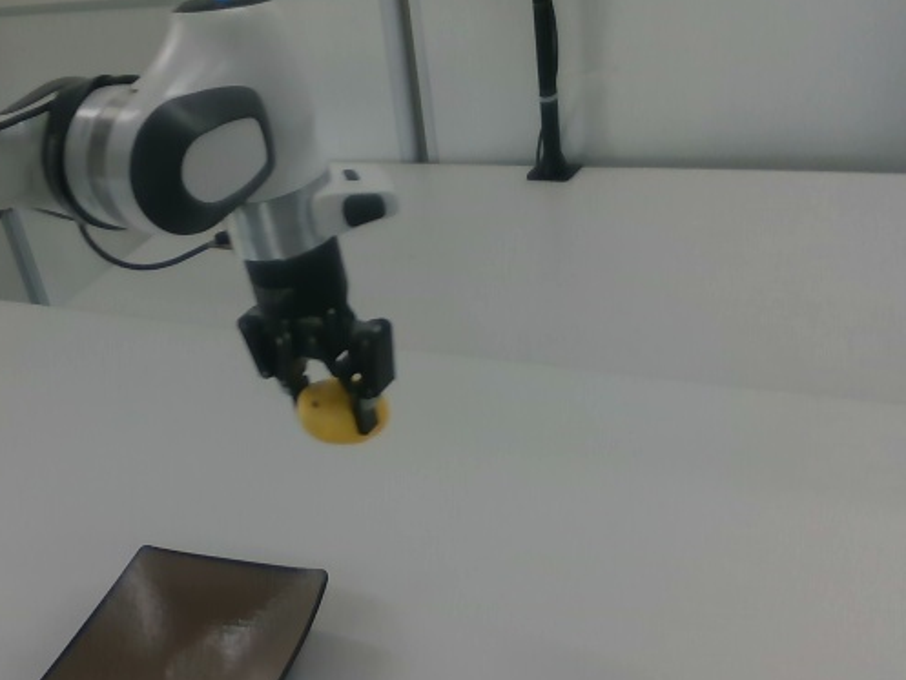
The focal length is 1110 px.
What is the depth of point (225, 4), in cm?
72.7
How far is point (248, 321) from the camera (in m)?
0.91
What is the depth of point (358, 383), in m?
0.88
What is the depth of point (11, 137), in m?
0.75
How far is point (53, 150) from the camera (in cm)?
74.4
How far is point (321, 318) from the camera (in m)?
0.86
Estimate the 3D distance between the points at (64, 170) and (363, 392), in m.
0.29
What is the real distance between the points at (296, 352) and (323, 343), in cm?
4.1
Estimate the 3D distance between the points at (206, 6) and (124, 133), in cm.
10.9
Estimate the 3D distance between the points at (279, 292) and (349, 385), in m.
0.10
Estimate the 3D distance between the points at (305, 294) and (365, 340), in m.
0.06
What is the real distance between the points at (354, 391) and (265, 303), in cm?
10.3
